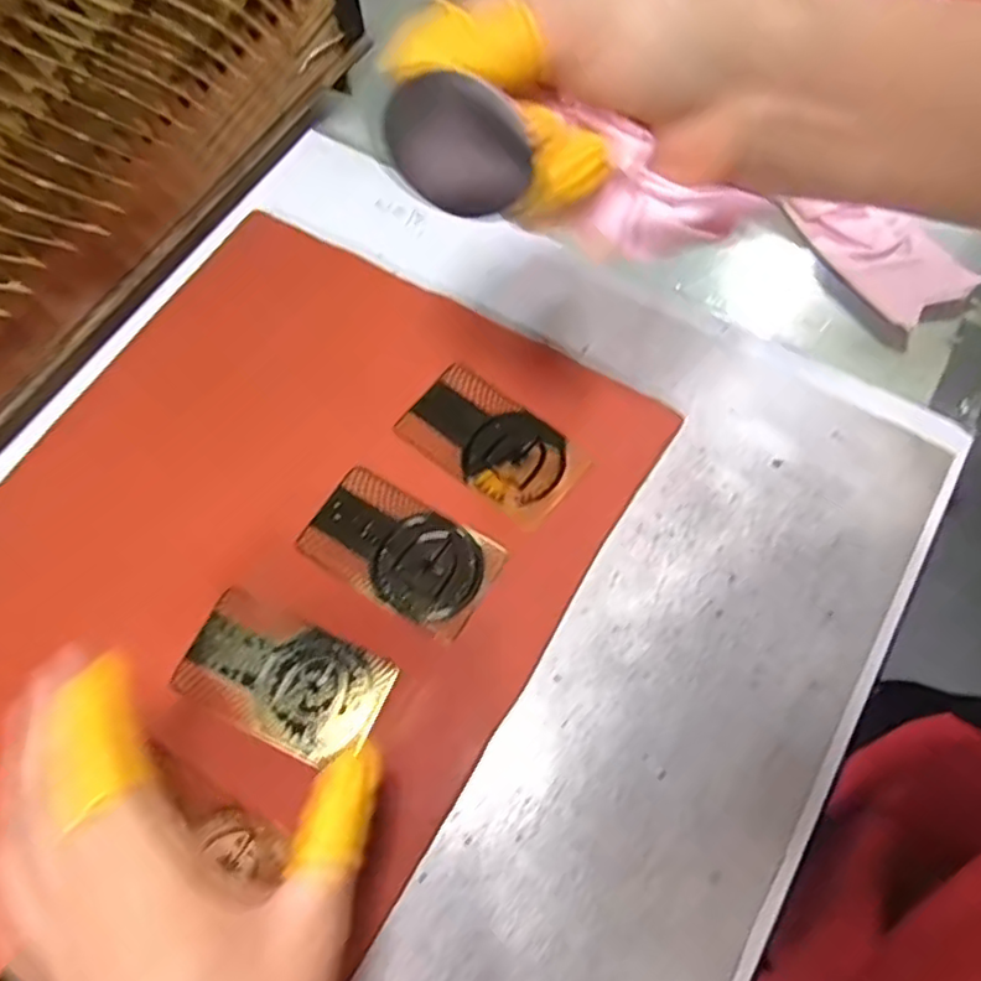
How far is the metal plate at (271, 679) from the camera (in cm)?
31.8
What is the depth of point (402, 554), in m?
0.337
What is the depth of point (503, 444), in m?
0.358
